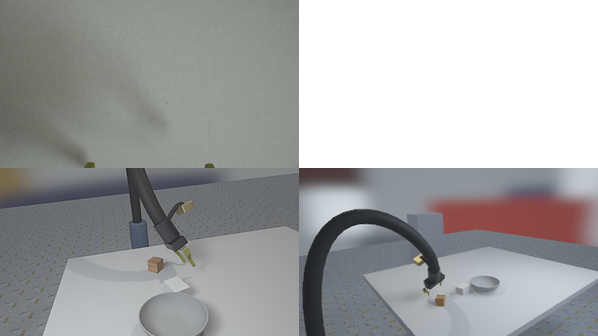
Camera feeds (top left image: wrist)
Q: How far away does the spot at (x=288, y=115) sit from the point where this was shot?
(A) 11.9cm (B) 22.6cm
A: B
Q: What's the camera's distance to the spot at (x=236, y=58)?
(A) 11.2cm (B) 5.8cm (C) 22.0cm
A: C
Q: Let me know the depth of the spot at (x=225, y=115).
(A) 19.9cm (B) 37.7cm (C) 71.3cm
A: A
